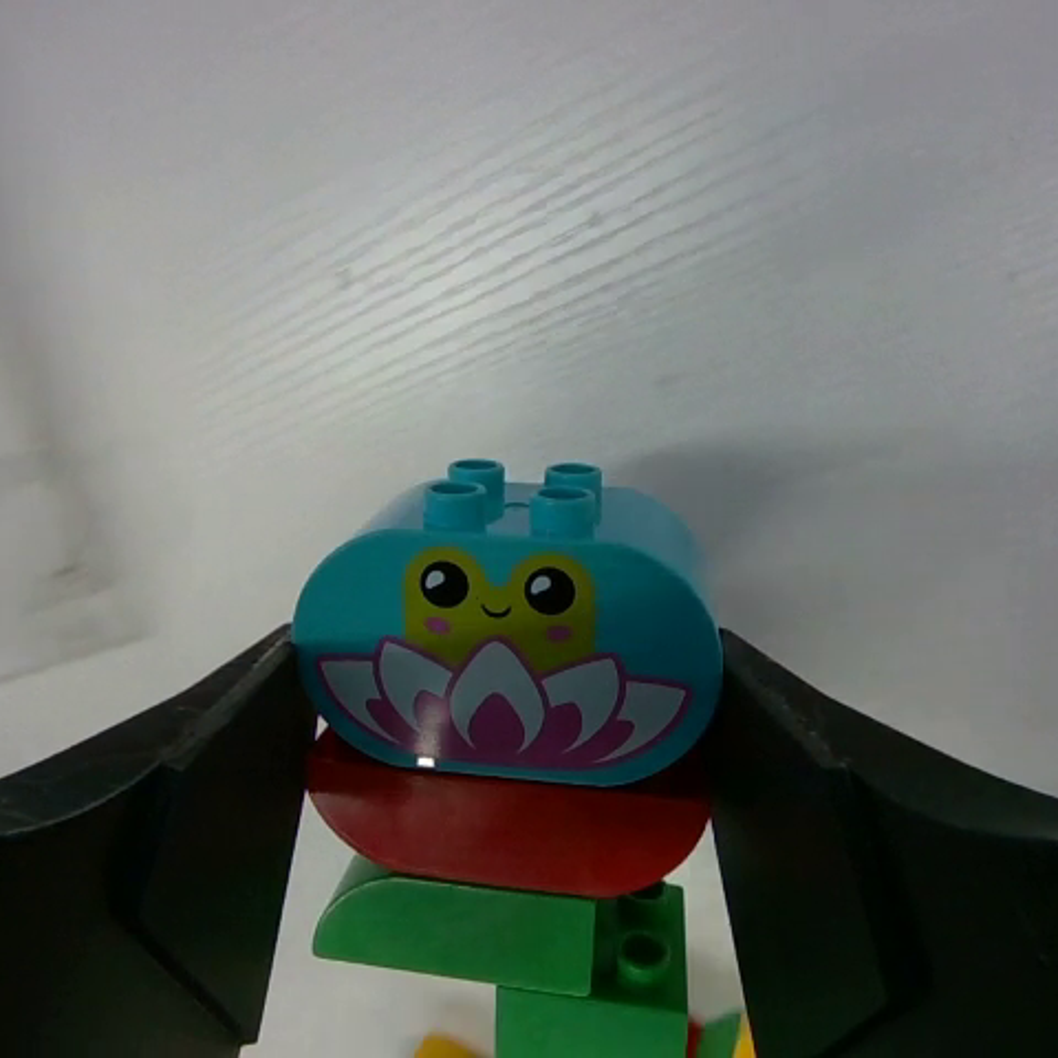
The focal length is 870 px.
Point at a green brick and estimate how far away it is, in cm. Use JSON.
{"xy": [391, 920], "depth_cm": 14.0}
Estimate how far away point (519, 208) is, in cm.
18.6
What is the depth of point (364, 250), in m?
0.202
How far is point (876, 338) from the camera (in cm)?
16.6
